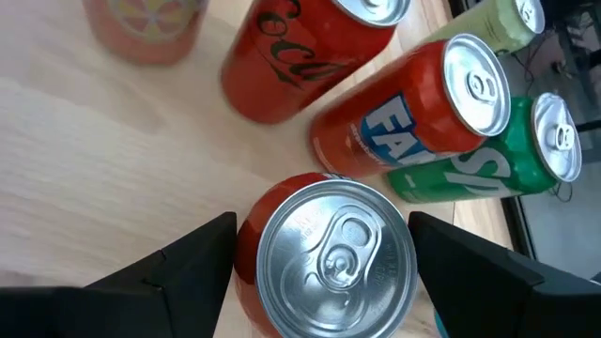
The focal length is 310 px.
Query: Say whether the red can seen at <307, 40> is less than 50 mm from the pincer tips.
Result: No.
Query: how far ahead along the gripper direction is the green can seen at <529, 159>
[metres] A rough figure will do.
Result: 0.07 m.
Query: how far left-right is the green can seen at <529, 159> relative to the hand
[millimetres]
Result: 125 mm to the right.
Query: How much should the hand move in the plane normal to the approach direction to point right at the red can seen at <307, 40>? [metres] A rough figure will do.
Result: 0.01 m to the left and 0.06 m up.
